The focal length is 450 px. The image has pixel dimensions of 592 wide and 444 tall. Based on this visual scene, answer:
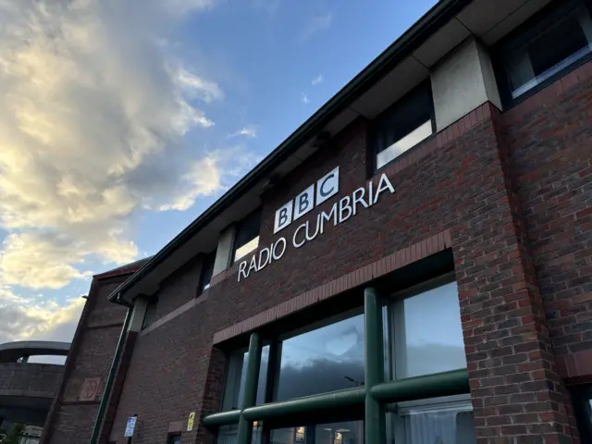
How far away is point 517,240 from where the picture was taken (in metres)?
4.48

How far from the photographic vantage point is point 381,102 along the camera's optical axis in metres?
7.39

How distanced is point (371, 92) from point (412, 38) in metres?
1.12

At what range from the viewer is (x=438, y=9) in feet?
19.7

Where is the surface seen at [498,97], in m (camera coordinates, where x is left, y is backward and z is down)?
(-2.61, -5.80, -1.61)

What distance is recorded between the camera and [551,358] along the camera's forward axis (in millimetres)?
3996

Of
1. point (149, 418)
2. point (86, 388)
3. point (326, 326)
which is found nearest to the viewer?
point (326, 326)

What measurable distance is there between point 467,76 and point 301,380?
5.11 meters

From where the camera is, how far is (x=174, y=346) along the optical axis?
11.2 m

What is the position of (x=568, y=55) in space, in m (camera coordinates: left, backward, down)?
(-3.26, -5.38, -2.00)

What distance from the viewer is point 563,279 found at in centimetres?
424

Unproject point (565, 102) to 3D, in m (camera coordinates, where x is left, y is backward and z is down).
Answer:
(-2.98, -4.95, -1.32)

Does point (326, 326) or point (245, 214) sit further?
point (245, 214)

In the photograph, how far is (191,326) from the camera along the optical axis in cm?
1077

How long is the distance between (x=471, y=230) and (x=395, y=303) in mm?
1606

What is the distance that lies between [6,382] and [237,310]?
18442 mm

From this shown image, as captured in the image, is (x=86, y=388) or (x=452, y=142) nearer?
(x=452, y=142)

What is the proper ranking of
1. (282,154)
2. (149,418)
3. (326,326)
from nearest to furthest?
1. (326,326)
2. (282,154)
3. (149,418)

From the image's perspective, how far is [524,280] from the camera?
4.25 metres

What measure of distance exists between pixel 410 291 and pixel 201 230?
266 inches

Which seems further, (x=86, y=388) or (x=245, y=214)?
(x=86, y=388)

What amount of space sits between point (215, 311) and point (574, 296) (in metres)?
7.08

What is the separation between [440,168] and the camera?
5.80m
